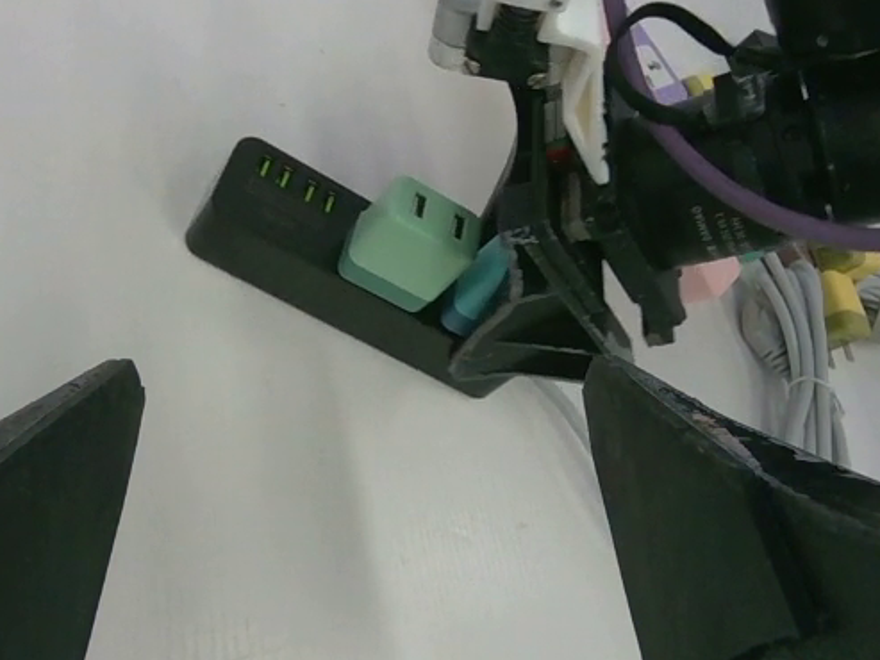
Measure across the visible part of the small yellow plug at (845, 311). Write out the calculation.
True size: about 4.8 cm
Edge pixels: (838, 271), (851, 343)
Size in pixels = sqrt((851 - 838)^2 + (343 - 271)^2) = 73 px
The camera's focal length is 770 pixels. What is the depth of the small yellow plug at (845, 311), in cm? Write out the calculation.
Depth = focal length * true size / size in pixels = 770 * 4.8 / 73 = 50.6 cm
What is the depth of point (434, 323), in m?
0.328
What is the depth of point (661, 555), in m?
0.111
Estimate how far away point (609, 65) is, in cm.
25.9
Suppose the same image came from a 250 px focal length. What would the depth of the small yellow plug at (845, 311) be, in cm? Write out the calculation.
Depth = focal length * true size / size in pixels = 250 * 4.8 / 73 = 16.4 cm
